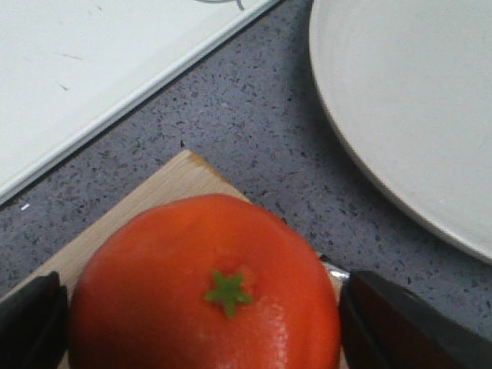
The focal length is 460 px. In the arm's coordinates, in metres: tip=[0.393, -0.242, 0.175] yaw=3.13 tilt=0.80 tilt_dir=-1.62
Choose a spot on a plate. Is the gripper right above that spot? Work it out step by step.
Plate: pixel (404, 63)
Where the gripper would land: (200, 328)
Error right in the picture ≈ 0.096 m
Error up in the picture ≈ 0.129 m
Picture right, in the arm's axes = (cos(yaw), sin(yaw)) = (cos(3.13), sin(3.13)) = (-1.000, 0.012)
Picture up, in the arm's axes = (-sin(yaw), cos(yaw)) = (-0.012, -1.000)
Move = error right × picture right + error up × picture up = 0.096 × (-1.000, 0.012) + 0.129 × (-0.012, -1.000) = (-0.098, -0.128) m
New position = tip + move = (0.393, -0.242) + (-0.098, -0.128) = (0.295, -0.370) m
Length of the move = √((-0.098)² + (-0.128)²) = 0.161 m
Lined up (within 0.02 m)? 0.161 ≥ 0.02, so no
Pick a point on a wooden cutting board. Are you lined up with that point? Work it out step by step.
Wooden cutting board: pixel (185, 177)
Where the gripper would land: (200, 328)
Error right in the picture ≈ -0.004 m
Error up in the picture ≈ 0.059 m
Picture right, in the arm's axes = (cos(yaw), sin(yaw)) = (cos(3.13), sin(3.13)) = (-1.000, 0.012)
Picture up, in the arm's axes = (-sin(yaw), cos(yaw)) = (-0.012, -1.000)
Move = error right × picture right + error up × picture up = -0.004 × (-1.000, 0.012) + 0.059 × (-0.012, -1.000) = (0.003, -0.059) m
New position = tip + move = (0.393, -0.242) + (0.003, -0.059) = (0.396, -0.301) m
Length of the move = √(0.003² + (-0.059)²) = 0.059 m
Lined up (within 0.02 m)? 0.059 ≥ 0.02, so no
